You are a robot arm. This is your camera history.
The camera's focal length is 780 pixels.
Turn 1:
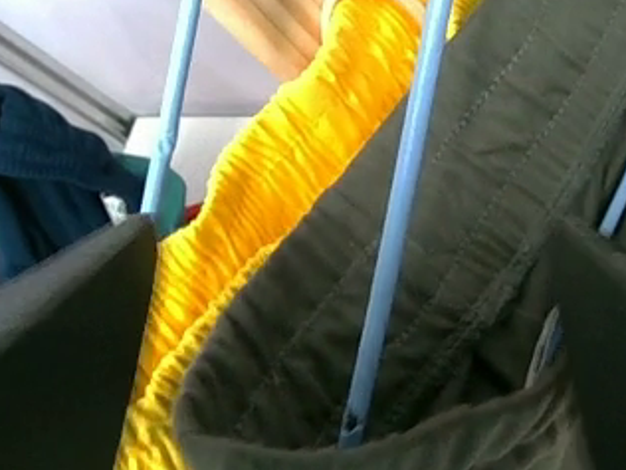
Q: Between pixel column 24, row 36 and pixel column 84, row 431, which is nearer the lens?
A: Pixel column 84, row 431.
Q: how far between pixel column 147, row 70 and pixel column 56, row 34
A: 7.6 centimeters.
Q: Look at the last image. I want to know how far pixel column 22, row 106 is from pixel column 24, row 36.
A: 15.3 centimeters.
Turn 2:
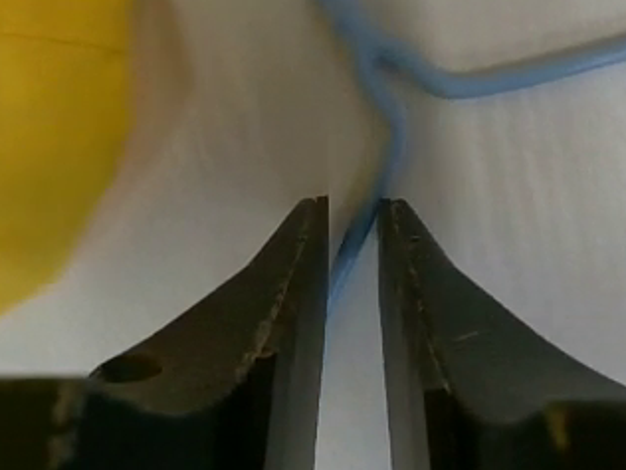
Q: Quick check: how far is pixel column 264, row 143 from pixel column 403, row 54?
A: 3.4 centimeters.
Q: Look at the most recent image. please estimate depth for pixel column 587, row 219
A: 15.5 centimeters.
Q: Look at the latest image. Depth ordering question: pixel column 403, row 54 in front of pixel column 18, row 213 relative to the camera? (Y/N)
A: N.
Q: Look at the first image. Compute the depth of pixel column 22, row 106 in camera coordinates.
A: 51.3 centimeters.
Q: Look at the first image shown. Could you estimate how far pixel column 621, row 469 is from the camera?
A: 11.5 centimeters.
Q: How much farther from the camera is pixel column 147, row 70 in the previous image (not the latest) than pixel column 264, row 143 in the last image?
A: 45.8 centimeters.
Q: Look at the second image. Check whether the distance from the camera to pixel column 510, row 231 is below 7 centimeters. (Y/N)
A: N.
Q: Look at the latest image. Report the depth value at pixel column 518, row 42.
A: 15.3 centimeters.
